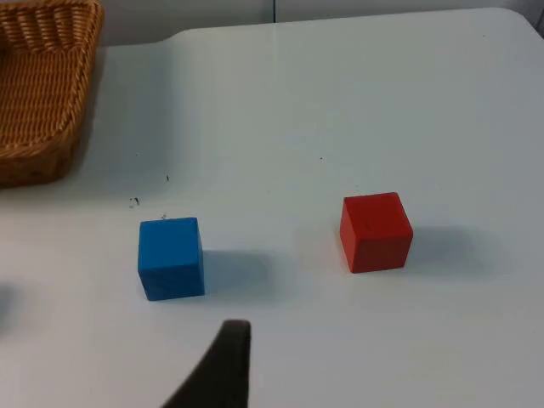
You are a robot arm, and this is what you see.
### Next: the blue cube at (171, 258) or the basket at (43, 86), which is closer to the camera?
the blue cube

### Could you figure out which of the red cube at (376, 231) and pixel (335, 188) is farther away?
pixel (335, 188)

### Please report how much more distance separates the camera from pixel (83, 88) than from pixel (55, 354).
136 mm

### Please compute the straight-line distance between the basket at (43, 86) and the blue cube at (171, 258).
368 mm

